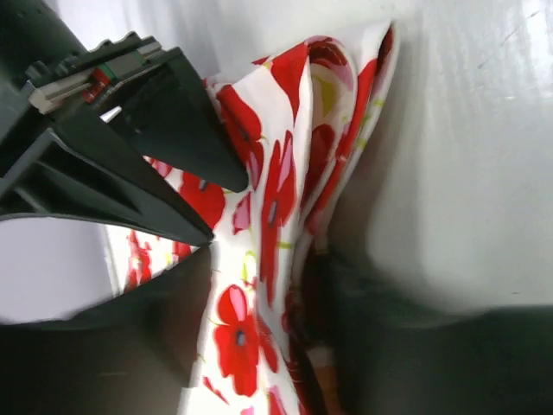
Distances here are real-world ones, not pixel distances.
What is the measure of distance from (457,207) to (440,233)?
11 mm

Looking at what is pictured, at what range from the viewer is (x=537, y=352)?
3.1 cm

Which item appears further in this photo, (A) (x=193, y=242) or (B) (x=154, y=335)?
(A) (x=193, y=242)

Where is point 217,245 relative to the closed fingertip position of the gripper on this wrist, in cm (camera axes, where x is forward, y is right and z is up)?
(5.1, -3.1, -0.4)

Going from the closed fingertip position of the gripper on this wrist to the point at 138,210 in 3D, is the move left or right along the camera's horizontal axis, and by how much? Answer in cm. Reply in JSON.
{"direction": "left", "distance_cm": 5.5}

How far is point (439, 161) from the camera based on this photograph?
0.111 meters

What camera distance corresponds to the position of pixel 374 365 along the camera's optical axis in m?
0.068

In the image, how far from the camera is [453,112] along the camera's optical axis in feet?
0.344

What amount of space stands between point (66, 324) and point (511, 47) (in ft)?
0.408

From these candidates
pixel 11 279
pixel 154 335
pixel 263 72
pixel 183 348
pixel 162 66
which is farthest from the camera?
pixel 11 279

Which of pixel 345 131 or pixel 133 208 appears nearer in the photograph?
pixel 345 131

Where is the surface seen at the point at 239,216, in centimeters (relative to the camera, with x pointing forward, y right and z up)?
(18.5, -2.1, -0.2)

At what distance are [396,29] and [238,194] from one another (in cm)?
10.9

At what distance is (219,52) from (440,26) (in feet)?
0.442

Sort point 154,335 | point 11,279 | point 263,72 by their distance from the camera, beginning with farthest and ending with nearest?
point 11,279 → point 263,72 → point 154,335

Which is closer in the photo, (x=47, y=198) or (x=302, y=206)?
(x=302, y=206)

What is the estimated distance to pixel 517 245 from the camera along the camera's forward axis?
3.83 inches

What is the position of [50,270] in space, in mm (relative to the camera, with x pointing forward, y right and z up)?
(557, -380, -96)

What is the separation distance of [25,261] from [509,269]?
2.137 feet

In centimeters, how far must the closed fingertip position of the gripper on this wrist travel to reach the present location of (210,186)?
7.0

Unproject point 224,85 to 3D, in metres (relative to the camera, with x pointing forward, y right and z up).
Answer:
(0.177, -0.029, 0.067)

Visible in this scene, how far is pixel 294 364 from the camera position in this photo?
12.3 centimetres

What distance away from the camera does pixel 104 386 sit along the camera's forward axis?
62 millimetres

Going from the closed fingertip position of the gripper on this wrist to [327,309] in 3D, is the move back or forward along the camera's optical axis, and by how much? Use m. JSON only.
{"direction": "back", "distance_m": 0.021}

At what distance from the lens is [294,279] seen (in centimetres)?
12.5

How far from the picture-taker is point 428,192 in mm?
116

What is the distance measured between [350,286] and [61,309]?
0.616 metres
